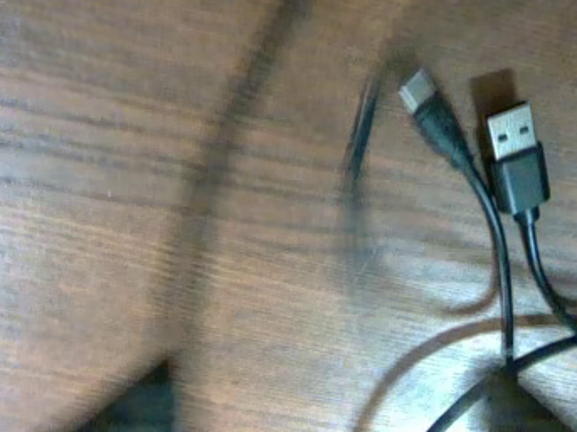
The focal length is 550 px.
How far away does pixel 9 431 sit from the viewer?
0.192m

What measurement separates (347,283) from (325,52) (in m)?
0.068

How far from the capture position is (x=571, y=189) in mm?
150

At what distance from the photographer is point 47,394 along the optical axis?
18.5 cm

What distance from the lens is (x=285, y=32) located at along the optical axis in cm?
13.6

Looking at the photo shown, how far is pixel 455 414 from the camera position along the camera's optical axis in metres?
0.185

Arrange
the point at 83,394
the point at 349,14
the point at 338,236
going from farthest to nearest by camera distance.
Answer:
the point at 83,394 > the point at 338,236 > the point at 349,14

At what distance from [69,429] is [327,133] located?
0.131 meters

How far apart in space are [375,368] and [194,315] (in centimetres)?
6.0

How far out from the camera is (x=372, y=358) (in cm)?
17.6

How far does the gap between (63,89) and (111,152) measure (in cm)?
1.9

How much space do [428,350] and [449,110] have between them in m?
0.079

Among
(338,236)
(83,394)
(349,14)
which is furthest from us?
(83,394)

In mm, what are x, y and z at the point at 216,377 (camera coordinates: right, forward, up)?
(-22, 180, -51)

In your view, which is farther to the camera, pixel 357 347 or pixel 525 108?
pixel 357 347

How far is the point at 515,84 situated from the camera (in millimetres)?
138

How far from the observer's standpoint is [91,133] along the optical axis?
0.149 metres

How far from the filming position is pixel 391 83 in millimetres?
140

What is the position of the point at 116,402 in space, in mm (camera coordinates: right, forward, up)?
(-54, 185, -60)

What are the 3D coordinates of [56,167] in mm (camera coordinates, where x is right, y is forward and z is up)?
(-62, 153, 13)

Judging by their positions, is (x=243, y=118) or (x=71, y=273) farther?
(x=71, y=273)

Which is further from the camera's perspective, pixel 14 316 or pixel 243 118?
pixel 14 316

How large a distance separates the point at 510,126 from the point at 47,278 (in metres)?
0.137
